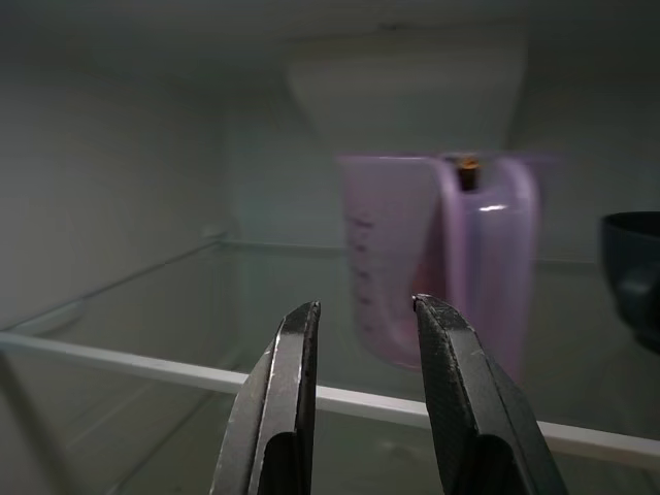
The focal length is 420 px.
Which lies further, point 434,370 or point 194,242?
point 194,242

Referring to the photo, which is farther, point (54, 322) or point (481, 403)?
point (54, 322)

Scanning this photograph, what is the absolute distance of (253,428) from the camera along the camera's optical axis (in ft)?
0.22

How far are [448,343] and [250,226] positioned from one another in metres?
0.42

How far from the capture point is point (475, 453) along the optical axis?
6.7 centimetres

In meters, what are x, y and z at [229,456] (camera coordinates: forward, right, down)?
(0.064, -0.015, 0.033)

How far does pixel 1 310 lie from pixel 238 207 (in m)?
0.26

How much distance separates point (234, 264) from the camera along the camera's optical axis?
1.644 ft

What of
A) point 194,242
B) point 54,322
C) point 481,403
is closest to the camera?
point 481,403

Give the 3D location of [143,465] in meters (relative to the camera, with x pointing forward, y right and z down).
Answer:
(0.379, -0.170, 0.203)

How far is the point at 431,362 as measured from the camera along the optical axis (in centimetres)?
8.8

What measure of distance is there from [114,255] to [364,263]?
23.9 centimetres

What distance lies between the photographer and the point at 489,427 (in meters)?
0.07

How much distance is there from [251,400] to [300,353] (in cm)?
1.3

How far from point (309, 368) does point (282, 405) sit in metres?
0.01

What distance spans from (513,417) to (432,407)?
2.0 centimetres

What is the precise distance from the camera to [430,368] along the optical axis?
0.09 metres

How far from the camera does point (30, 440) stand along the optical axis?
0.29m

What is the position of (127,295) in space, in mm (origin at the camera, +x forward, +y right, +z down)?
(356, -174, 45)

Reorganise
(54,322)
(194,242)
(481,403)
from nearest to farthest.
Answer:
1. (481,403)
2. (54,322)
3. (194,242)

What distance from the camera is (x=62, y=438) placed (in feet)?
1.02

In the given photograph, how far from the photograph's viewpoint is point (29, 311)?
280 mm
